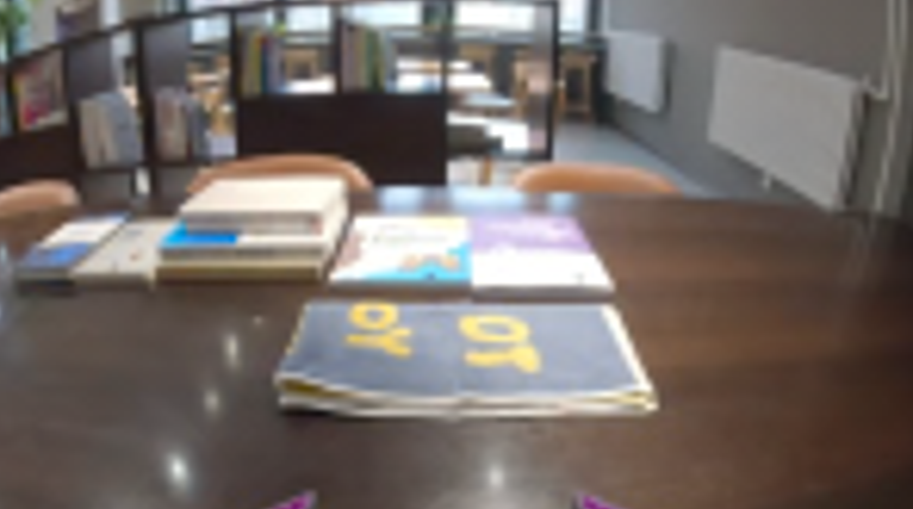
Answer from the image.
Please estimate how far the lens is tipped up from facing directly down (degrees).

65 degrees

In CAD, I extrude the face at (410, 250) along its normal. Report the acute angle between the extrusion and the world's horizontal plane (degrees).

89 degrees

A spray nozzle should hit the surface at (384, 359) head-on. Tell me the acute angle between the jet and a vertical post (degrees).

3 degrees

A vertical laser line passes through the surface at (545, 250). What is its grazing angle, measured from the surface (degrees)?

89 degrees

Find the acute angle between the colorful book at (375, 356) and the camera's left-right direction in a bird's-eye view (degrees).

3 degrees

